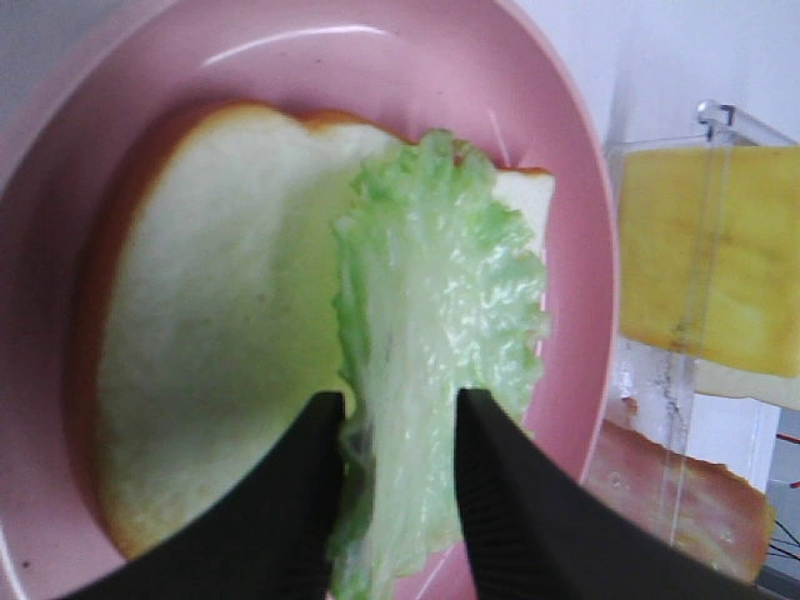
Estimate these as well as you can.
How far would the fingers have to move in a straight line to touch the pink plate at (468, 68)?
4.1 inches
